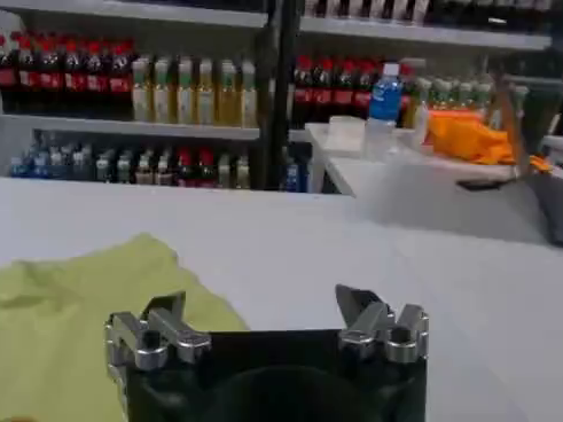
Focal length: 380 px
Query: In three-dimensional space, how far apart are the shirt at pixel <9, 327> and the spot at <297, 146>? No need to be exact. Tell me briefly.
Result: Roughly 1293mm.
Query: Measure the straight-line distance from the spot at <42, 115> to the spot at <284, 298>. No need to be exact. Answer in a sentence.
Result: It comes to 1195mm.
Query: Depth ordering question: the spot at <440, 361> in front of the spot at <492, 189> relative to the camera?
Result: Yes
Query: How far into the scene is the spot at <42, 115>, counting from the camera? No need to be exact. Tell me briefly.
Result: Maybe 1191mm.
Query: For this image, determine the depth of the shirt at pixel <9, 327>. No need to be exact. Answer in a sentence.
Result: It's roughly 303mm from the lens.
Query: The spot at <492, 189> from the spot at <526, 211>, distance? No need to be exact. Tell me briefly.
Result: Somewhere around 100mm.
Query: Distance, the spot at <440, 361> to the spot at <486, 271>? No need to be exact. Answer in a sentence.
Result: The distance is about 200mm.
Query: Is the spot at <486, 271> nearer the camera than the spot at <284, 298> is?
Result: No
